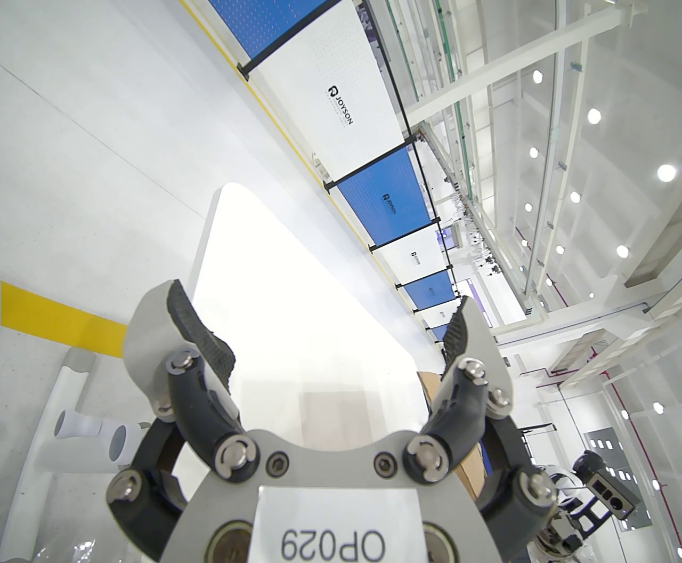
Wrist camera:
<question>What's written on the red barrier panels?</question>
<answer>The coloured panels are blue, not red; they carry a logo, and a white one reads JOYSON.</answer>
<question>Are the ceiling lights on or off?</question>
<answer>They're on</answer>
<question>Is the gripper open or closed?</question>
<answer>Wide open</answer>
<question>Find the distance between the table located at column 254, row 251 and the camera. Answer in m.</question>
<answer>About 0.32 m.</answer>
